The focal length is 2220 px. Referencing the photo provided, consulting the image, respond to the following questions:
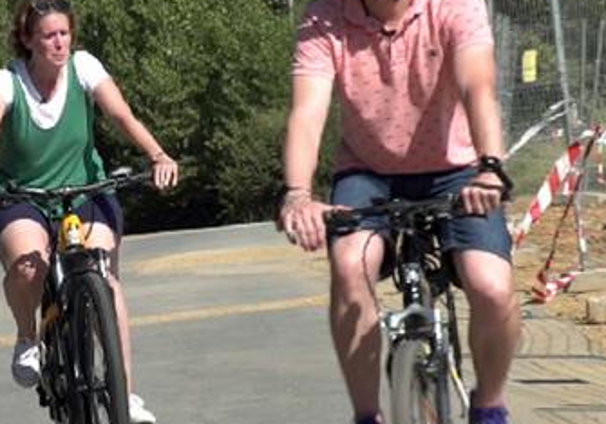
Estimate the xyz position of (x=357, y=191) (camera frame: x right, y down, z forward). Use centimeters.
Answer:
(16, -6, 637)

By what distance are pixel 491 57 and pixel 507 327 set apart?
2.47 ft

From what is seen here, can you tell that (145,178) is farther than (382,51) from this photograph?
Yes

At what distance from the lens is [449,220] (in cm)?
613

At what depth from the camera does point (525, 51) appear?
19869 millimetres

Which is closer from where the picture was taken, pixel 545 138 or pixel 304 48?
pixel 304 48

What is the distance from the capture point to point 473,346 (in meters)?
6.29

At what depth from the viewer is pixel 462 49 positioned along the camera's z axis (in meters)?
6.24

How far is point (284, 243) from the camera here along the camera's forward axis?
908 inches

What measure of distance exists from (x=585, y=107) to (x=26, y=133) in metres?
11.0

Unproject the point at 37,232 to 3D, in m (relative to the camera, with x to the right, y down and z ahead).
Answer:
(-1.03, 0.08, 8.54)

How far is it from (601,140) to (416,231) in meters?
8.45

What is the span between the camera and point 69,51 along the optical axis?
8673 mm

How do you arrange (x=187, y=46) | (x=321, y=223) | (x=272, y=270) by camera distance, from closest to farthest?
(x=321, y=223) → (x=272, y=270) → (x=187, y=46)

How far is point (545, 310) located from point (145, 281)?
5576 mm

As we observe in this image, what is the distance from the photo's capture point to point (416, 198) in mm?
6439

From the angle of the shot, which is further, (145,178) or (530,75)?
(530,75)

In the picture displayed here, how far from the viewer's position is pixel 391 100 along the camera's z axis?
20.8ft

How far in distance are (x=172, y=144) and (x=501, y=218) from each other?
41.1 m

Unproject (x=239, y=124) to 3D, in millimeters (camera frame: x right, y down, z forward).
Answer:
(-1307, -1811, 45820)

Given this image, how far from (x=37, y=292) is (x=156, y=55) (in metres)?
39.7

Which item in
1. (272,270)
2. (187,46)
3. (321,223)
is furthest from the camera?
(187,46)

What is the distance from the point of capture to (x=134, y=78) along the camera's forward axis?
4814 centimetres
